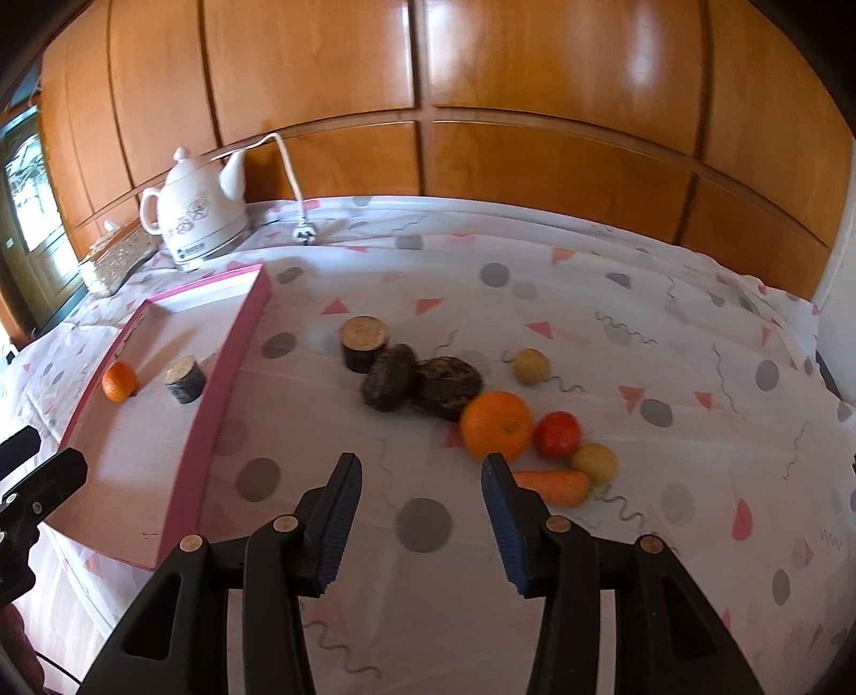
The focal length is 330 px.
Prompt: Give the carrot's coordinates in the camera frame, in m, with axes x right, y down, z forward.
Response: (0.075, 0.061, 0.154)

